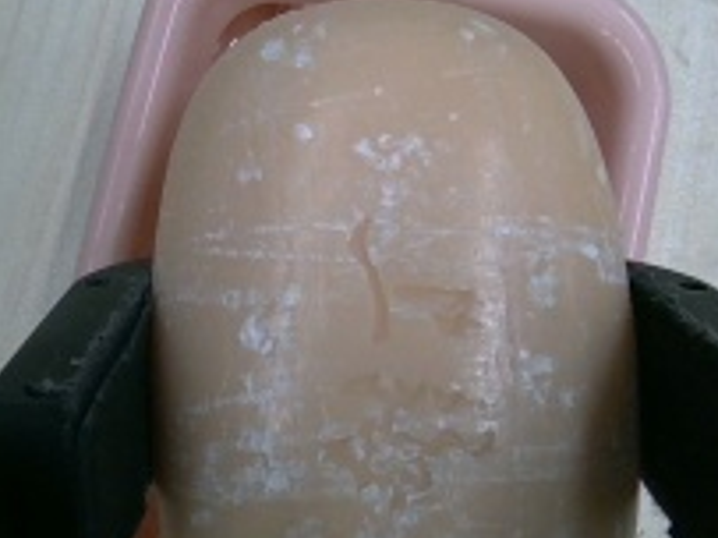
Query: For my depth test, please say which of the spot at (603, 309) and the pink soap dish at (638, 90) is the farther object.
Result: pink soap dish at (638, 90)
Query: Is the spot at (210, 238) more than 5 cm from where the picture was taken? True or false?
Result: true
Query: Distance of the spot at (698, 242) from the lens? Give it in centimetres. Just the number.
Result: 15.4
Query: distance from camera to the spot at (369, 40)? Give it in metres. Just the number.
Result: 0.084
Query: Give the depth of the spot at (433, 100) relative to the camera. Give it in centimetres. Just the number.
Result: 8.0
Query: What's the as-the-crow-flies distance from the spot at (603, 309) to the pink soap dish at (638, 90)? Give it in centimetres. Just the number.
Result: 5.5
